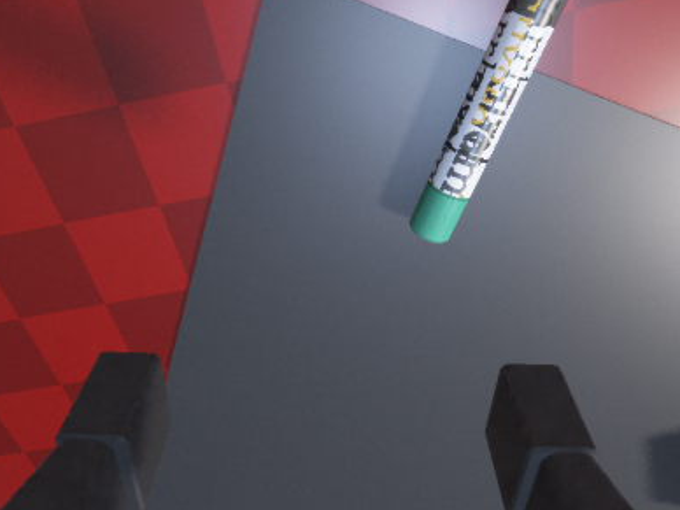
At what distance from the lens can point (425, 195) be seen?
15.9cm

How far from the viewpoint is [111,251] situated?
0.577 ft

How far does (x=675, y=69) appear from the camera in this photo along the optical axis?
0.500 feet

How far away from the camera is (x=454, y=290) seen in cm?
18.3

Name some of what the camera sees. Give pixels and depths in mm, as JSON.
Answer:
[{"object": "marker", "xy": [516, 49], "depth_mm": 137}]

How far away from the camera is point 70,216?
0.558 feet

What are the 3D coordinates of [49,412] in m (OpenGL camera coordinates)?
(-0.103, -0.056, -0.208)

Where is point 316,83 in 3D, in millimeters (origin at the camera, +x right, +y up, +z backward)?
(-6, 42, -152)

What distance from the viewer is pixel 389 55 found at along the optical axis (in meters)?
0.149

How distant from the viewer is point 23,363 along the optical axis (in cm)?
19.6

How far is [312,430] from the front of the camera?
0.696ft
